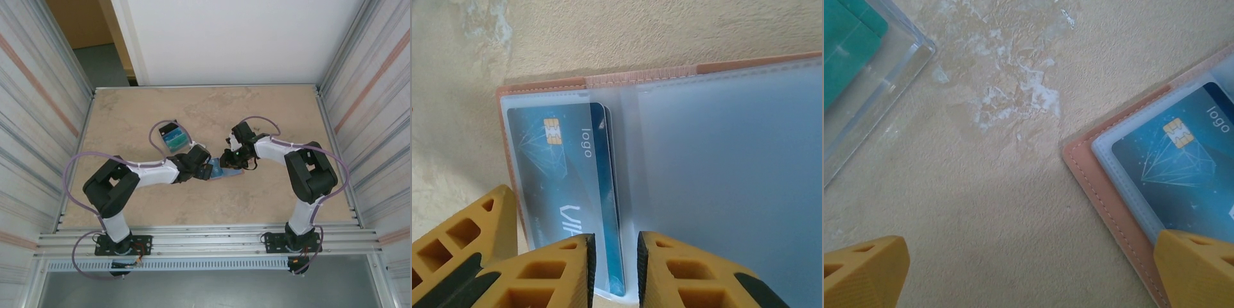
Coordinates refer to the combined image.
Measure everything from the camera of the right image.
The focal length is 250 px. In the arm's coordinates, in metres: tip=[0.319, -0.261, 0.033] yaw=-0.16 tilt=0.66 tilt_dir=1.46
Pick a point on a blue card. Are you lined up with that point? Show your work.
Blue card: pixel (1183, 154)
Going straight down, the gripper lands at: (1029, 237)
Error right in the picture ≈ 0.062 m
Error up in the picture ≈ 0.034 m
Picture right, in the arm's axes = (cos(yaw), sin(yaw)) = (cos(-0.16), sin(-0.16)) = (0.987, -0.159)
Picture up, in the arm's axes = (-sin(yaw), cos(yaw)) = (0.159, 0.987)
Move = error right × picture right + error up × picture up = 0.062 × (0.987, -0.159) + 0.034 × (0.159, 0.987) = (0.067, 0.024) m
New position = tip + move = (0.319, -0.261) + (0.067, 0.024) = (0.386, -0.237) m
Length of the move = √(0.067² + 0.024²) = 0.071 m
Lined up (within 0.02 m)? 0.071 ≥ 0.02, so no
